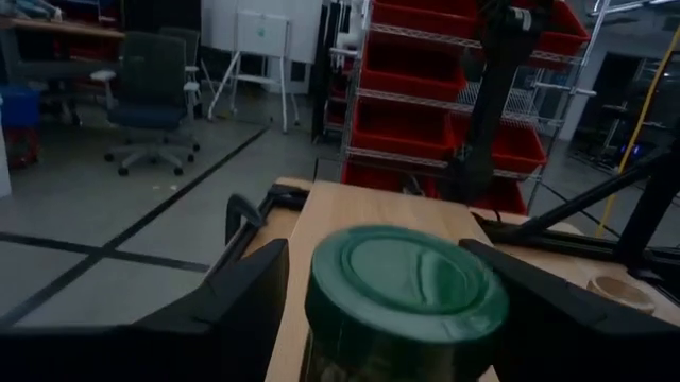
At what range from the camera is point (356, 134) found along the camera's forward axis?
1.982 m

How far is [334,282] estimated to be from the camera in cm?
7.4

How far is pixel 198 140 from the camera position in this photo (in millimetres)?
3744

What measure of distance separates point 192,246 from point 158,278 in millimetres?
318

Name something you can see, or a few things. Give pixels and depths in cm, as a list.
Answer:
- green-lidded jar [404,289]: 7.4 cm

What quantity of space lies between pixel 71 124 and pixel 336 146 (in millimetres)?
2885

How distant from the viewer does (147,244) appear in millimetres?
1852

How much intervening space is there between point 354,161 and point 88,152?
2.426 m

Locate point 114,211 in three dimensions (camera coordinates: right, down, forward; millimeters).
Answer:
(-1417, 110, 2116)

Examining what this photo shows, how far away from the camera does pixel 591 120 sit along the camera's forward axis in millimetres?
5537

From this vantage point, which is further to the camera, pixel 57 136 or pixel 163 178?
pixel 57 136

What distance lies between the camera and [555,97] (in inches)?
86.90

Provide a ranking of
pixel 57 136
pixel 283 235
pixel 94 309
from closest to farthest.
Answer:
1. pixel 283 235
2. pixel 94 309
3. pixel 57 136

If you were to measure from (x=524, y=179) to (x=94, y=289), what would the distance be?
238.7 cm

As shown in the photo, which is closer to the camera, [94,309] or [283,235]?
[283,235]

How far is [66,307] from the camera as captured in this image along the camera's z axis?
137.0 cm

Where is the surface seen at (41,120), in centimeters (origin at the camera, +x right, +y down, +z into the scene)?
(-308.3, -75.6, 349.0)

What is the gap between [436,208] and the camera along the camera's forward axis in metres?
0.421
